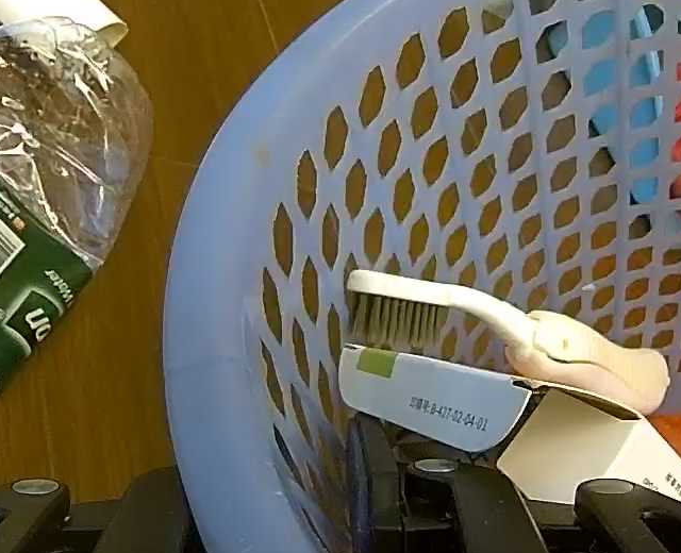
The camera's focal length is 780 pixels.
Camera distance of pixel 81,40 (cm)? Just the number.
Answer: 26.1
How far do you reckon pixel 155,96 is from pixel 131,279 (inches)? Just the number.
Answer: 4.0
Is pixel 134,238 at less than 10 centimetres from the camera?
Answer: No
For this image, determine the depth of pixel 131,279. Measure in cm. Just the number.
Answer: 27.0
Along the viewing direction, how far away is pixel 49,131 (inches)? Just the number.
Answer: 9.5
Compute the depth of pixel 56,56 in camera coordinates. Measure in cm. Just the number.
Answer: 25.2
